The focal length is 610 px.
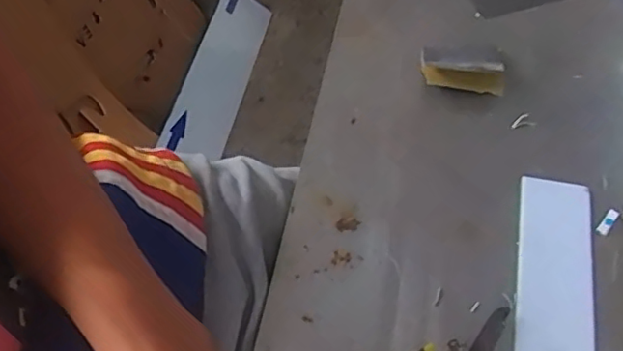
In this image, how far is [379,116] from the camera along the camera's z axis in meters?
0.529

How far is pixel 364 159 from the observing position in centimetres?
50.7

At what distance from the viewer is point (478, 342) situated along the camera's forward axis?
39.3 cm

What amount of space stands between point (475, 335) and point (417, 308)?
0.042 metres

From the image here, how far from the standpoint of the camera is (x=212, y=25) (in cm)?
172.9

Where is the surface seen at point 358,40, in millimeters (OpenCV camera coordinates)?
(45, -128, 576)

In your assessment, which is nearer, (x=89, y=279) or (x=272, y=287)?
(x=89, y=279)

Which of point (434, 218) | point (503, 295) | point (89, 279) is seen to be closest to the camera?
point (89, 279)

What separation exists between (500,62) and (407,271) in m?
0.215

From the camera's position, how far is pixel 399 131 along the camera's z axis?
522 mm

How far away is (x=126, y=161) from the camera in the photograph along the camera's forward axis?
0.433 metres

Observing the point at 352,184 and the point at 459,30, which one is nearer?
the point at 352,184

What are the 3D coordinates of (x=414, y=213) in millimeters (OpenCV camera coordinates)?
(80, 29, 474)

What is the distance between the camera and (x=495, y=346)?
392mm

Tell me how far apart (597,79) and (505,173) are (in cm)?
14.4

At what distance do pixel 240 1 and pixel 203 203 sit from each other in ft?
4.651

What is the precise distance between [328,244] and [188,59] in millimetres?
1293

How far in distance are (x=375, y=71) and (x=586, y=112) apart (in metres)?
0.187

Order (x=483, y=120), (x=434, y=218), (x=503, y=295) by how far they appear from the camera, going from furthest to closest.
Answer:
(x=483, y=120) > (x=434, y=218) > (x=503, y=295)

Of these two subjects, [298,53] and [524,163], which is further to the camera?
[298,53]

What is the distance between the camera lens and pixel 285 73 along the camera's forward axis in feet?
5.400

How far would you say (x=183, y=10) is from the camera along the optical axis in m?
1.698

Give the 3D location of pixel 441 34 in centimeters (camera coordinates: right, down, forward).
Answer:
(12.3, -13.3, 57.3)
